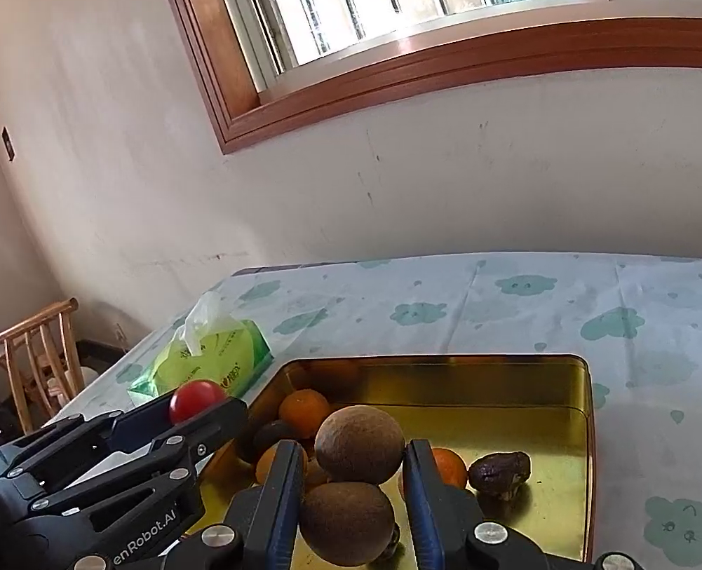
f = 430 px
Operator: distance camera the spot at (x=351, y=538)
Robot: Estimated at 3.7 inches.
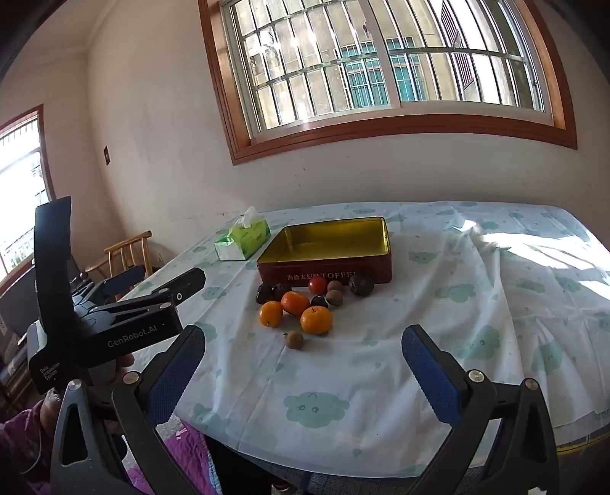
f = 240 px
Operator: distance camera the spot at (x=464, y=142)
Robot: Estimated at 22.9 inches.
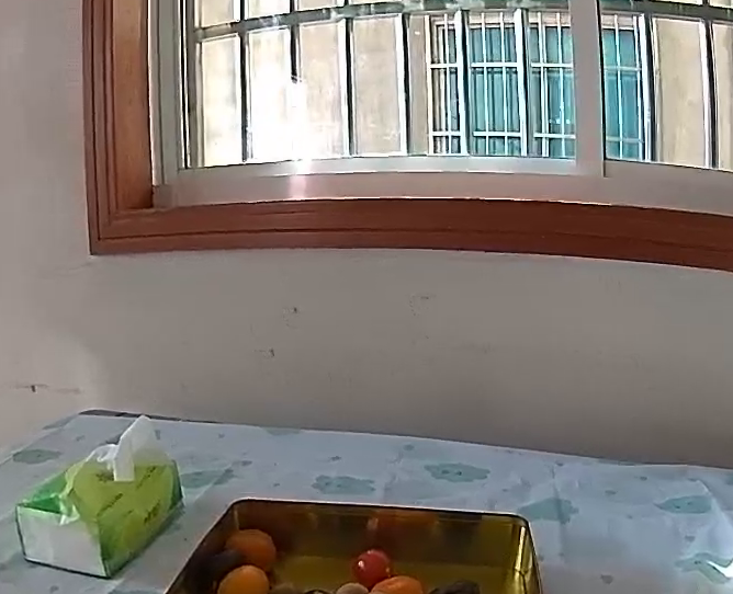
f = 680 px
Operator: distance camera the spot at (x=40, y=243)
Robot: Estimated at 43.6 inches.
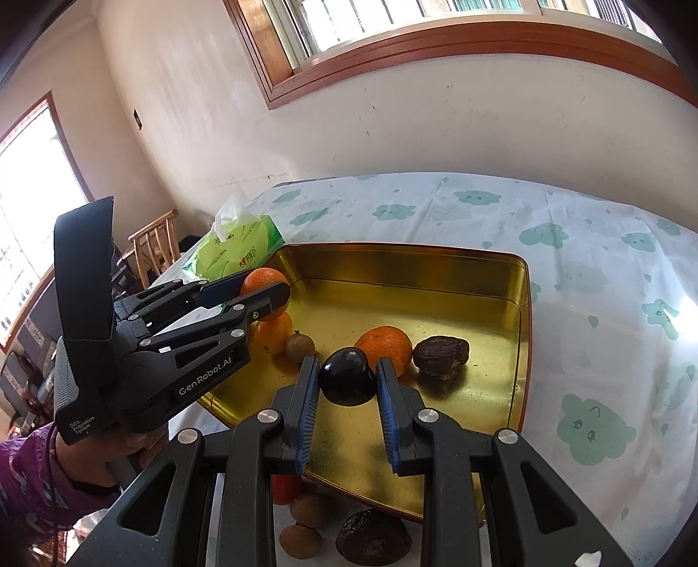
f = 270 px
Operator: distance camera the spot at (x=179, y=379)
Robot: Estimated at 3.9 inches.
